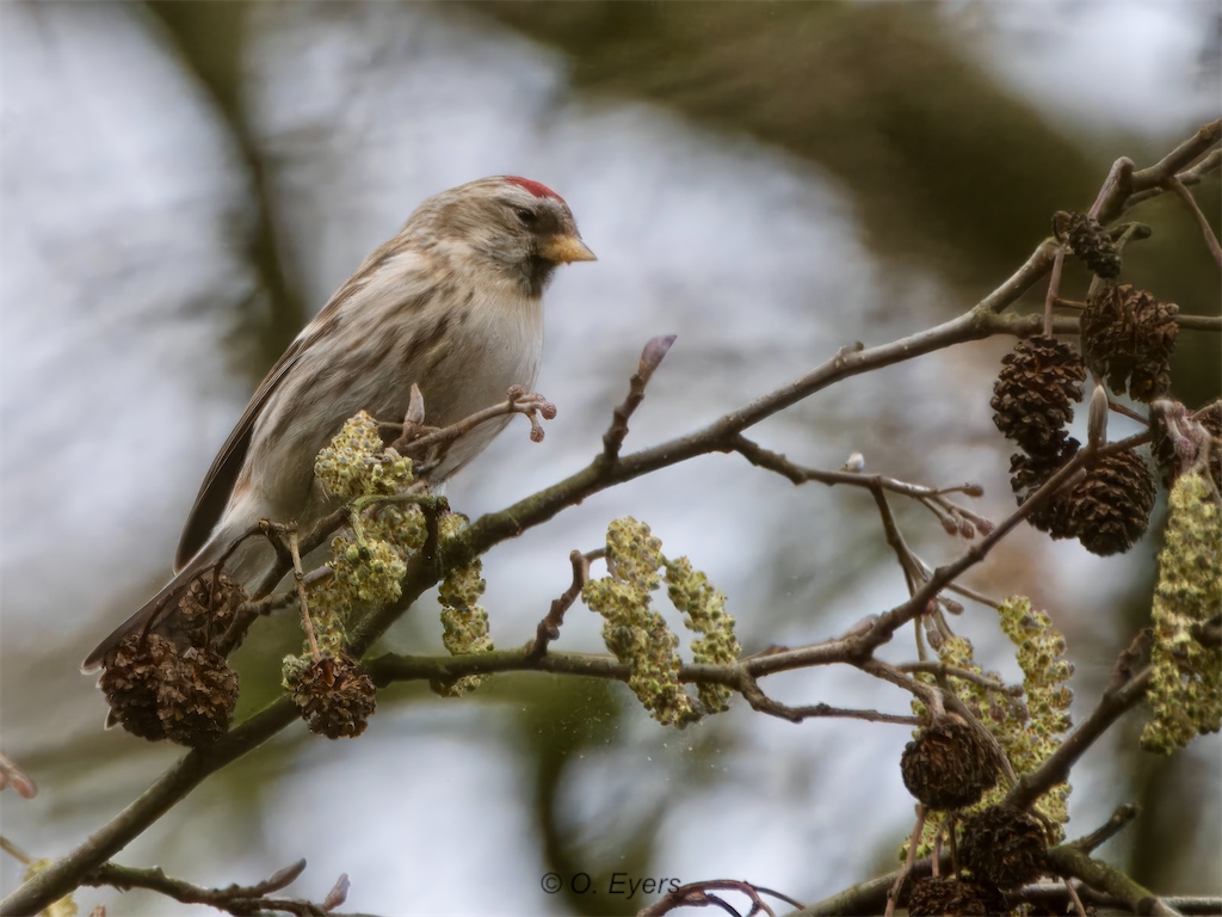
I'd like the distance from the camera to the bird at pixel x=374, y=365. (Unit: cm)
I'd say 33.3 centimeters.
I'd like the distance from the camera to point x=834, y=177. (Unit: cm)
I'd say 41.7 centimeters.
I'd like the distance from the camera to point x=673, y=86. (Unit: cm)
I'd say 41.9 centimeters.
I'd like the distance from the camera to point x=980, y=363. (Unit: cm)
I'd say 41.9 centimeters.
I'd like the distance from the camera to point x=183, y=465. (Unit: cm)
I'd say 40.2 centimeters.
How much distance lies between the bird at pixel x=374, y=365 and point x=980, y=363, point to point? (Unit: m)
Estimated: 0.147 meters.
